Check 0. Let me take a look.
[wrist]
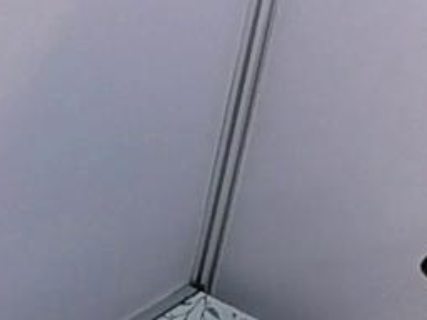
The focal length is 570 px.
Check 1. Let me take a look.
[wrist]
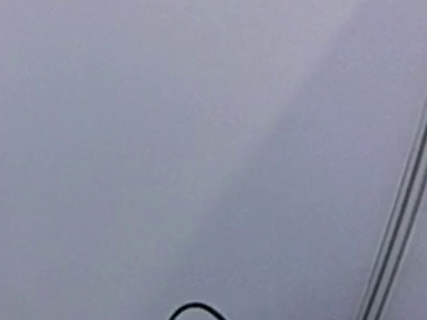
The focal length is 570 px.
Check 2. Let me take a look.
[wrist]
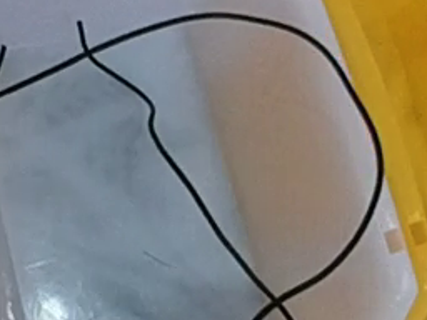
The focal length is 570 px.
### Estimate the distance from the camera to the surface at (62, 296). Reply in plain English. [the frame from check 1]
It's about 0.434 m away.

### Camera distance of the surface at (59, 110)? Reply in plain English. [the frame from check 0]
0.547 m from the camera.

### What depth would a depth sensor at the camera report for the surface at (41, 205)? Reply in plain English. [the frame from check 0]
Depth: 0.565 m.

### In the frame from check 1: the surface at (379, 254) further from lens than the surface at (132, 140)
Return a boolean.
True

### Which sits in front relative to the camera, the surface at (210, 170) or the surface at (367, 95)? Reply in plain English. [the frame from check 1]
The surface at (210, 170), it seems.

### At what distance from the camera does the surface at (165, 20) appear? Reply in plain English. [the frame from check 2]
The surface at (165, 20) sits about 0.230 m away.

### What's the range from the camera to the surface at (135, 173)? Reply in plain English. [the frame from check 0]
The depth is 0.693 m.

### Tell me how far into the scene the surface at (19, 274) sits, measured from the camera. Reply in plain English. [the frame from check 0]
Looks like 0.564 m.

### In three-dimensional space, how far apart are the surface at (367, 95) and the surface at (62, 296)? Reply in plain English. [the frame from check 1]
The distance is about 0.432 m.

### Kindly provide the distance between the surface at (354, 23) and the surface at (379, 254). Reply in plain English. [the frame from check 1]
Roughly 0.414 m.

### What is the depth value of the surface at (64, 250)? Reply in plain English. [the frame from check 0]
I'd say 0.619 m.

